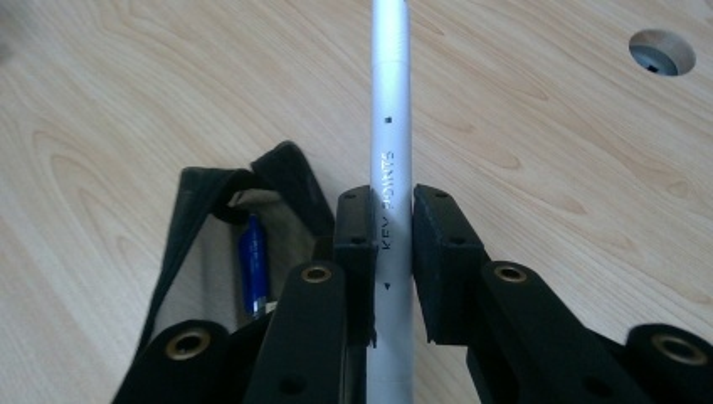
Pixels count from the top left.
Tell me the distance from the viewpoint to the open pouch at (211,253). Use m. 0.232
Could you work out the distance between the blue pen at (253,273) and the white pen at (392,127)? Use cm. 15.4
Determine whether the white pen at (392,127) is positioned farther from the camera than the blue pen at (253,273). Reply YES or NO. NO
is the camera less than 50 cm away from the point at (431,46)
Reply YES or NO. YES
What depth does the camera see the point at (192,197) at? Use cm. 17.5
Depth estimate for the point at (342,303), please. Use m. 0.064
